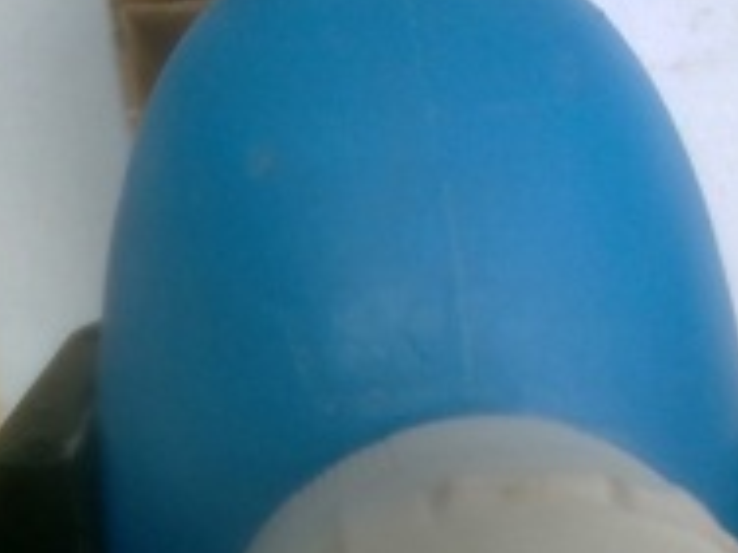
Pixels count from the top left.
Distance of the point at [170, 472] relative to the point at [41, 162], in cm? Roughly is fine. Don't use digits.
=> Thirty-seven centimetres.
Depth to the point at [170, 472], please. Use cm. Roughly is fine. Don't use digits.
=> Seven centimetres.
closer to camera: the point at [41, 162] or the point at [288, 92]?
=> The point at [288, 92].
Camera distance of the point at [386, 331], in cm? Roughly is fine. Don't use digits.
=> Seven centimetres.
